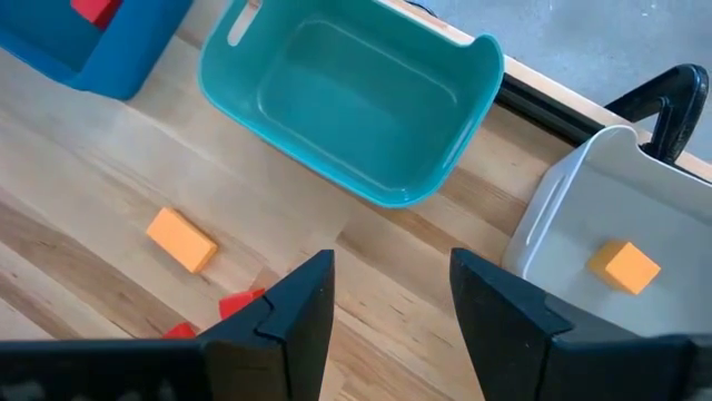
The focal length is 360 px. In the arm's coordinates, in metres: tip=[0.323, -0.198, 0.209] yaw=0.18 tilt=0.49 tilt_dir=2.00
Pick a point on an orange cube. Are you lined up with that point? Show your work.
Orange cube: pixel (619, 263)
Going straight down, the gripper lands at: (406, 250)
Gap right in the image ≈ 0.167 m
Gap up in the image ≈ -0.008 m
Image right, in the arm's axes = (cos(yaw), sin(yaw)) = (cos(0.18), sin(0.18)) = (0.984, 0.179)
Image up, in the arm's axes = (-sin(yaw), cos(yaw)) = (-0.179, 0.984)
Move = gap right × image right + gap up × image up = 0.167 × (0.984, 0.179) + (-0.008) × (-0.179, 0.984) = (0.166, 0.022) m
Target = tip + move = (0.323, -0.198) + (0.166, 0.022) = (0.489, -0.176) m
Distance to move = √(0.166² + 0.022²) = 0.167 m
Lined up (within 0.02 m)? 0.167 ≥ 0.02, so no
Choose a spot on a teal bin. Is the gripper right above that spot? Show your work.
Teal bin: pixel (354, 88)
Going straight down, the gripper lands at: (406, 250)
Gap right in the image ≈ -0.048 m
Gap up in the image ≈ 0.151 m
Image right, in the arm's axes = (cos(yaw), sin(yaw)) = (cos(0.18), sin(0.18)) = (0.984, 0.179)
Image up, in the arm's axes = (-sin(yaw), cos(yaw)) = (-0.179, 0.984)
Move = gap right × image right + gap up × image up = -0.048 × (0.984, 0.179) + 0.151 × (-0.179, 0.984) = (-0.074, 0.140) m
Target = tip + move = (0.323, -0.198) + (-0.074, 0.140) = (0.249, -0.058) m
Distance to move = √((-0.074)² + 0.140²) = 0.158 m
Lined up (within 0.02 m)? 0.158 ≥ 0.02, so no
